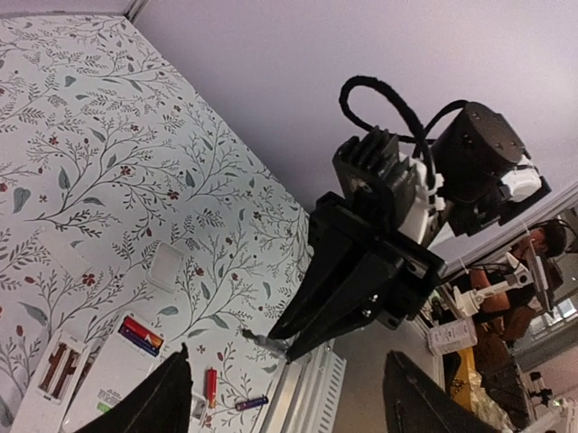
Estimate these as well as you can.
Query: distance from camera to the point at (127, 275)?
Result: 295 millimetres.
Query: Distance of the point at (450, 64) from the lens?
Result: 500 millimetres.
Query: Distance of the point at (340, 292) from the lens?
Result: 171 millimetres.
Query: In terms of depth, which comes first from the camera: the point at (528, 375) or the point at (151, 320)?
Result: The point at (151, 320).
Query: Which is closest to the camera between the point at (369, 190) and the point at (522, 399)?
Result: The point at (369, 190).
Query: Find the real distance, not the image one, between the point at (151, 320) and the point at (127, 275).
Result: 54 millimetres.
